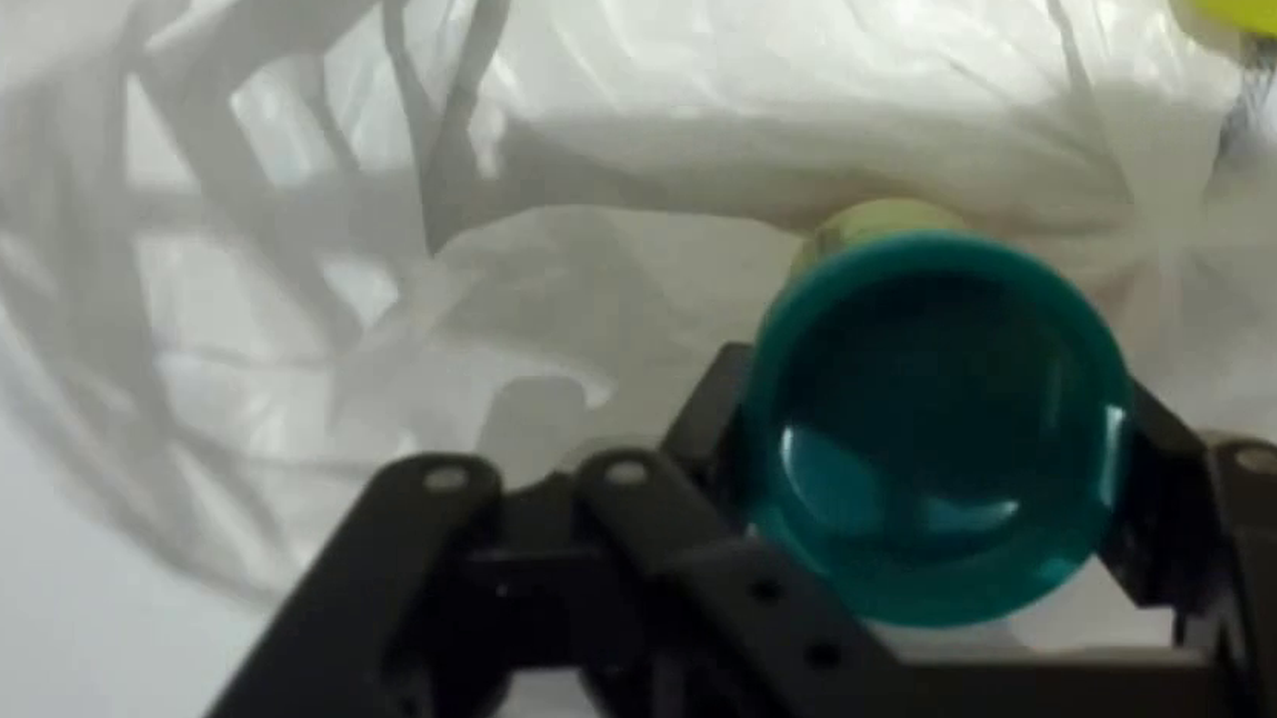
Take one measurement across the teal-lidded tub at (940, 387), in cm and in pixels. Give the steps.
True span ≈ 5.0 cm
Opposite edges: (758, 333), (1108, 527)
Span in pixels = √((1108 - 758)² + (527 - 333)²) = 400 px
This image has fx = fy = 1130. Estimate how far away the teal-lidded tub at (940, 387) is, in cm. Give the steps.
Distance = focal length · true span / span in pixels = 1130 · 5.0 / 400 = 14.1 cm
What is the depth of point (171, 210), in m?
0.290
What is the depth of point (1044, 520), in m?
0.147
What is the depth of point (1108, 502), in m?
0.140
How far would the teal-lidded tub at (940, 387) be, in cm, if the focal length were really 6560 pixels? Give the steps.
Distance = focal length · true span / span in pixels = 6560 · 5.0 / 400 = 82.0 cm
